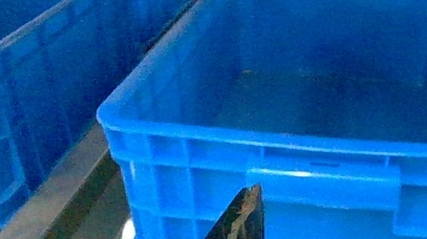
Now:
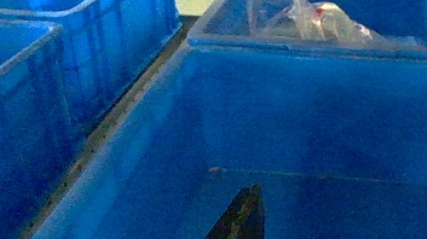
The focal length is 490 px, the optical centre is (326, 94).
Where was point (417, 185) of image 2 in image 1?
[404, 82]
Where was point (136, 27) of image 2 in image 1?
out of view
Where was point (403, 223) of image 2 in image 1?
[392, 104]
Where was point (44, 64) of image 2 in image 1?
out of view
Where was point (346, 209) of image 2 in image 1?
[349, 96]
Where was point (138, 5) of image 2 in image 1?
out of view
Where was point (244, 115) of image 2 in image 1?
[271, 26]
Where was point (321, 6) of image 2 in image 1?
out of view
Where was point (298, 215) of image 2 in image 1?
[312, 99]
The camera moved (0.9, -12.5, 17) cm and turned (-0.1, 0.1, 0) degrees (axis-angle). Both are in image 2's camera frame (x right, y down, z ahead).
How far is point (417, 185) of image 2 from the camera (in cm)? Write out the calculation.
Match in image 1: (404, 82)
Lens distortion: small
With the camera's turn undone = (404, 82) rotated by (0.1, -0.1, 0) degrees = (403, 81)
Parallax in y = 81 - 185 = -104 px
Pixels from centre = 81 - 94 = -13 px
Depth = (focal length * move down - pixels from centre * move ahead) / parallax = (490 * (-12.5) - (-13) * 17) / (-104) = (-6125 - (-221)) / (-104) = -5904 / (-104) = 56.8 cm
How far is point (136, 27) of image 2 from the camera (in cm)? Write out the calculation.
Match in image 1: out of view, so can't triangulate
Depth by eye ≈ 79.6 cm
